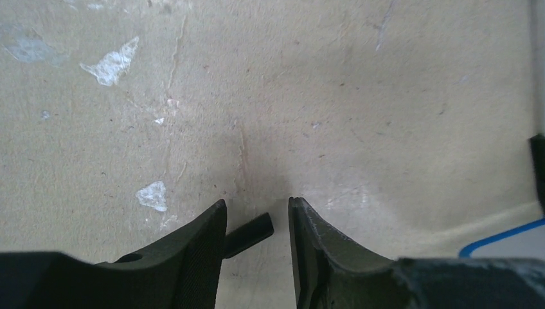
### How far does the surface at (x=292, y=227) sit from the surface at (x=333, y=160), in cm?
approx 4.5 centimeters

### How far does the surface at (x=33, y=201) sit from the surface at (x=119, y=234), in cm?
approx 4.6 centimeters

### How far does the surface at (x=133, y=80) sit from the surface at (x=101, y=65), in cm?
approx 1.6 centimeters

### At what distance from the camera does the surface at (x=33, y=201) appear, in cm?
Close to 14.5 centimeters.

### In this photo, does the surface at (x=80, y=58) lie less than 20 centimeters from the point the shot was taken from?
yes

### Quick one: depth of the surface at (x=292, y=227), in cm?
Estimated at 15.5 centimeters.

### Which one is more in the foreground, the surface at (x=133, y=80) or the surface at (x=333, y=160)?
Going with the surface at (x=133, y=80).

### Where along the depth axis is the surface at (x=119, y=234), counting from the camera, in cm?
15.3 centimeters from the camera.

